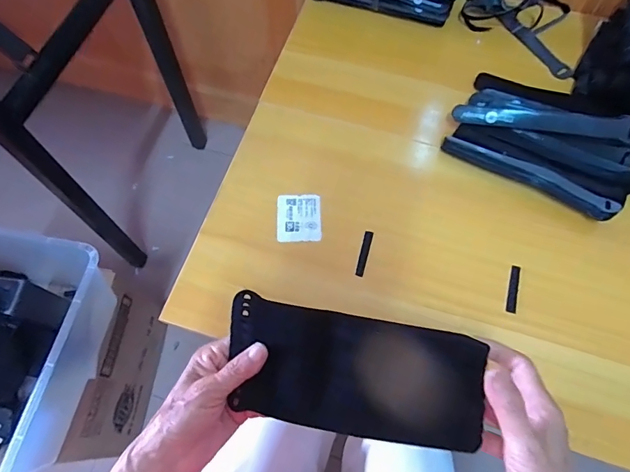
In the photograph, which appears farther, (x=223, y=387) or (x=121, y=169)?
(x=121, y=169)

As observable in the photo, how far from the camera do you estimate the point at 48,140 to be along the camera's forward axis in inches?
33.32

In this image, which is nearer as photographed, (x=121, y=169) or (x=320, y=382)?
(x=320, y=382)

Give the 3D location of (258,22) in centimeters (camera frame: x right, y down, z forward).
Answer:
(-11.5, -43.8, 87.5)

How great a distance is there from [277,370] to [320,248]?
0.176 metres

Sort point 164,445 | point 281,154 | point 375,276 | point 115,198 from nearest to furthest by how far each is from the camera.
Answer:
1. point 164,445
2. point 375,276
3. point 281,154
4. point 115,198

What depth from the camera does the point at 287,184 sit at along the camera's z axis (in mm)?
517

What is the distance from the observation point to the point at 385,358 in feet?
1.081

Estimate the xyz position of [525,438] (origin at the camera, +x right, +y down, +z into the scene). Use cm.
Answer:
(13.0, 12.5, 26.2)

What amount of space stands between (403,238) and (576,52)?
399mm

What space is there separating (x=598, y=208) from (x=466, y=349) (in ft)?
0.892

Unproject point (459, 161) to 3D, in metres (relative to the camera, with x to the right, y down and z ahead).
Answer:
(0.173, -0.090, 0.511)

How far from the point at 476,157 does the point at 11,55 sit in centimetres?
67.0

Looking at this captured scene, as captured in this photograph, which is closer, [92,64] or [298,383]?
[298,383]

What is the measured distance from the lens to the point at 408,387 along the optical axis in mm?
326

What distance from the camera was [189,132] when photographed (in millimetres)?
1070

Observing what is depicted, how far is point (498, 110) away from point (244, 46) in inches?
25.61

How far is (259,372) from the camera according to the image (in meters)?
0.325

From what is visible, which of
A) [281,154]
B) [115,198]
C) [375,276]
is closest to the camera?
[375,276]

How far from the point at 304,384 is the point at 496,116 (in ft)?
1.251

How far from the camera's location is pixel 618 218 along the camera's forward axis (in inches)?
19.06

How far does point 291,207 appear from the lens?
1.617 feet

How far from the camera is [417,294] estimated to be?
454mm
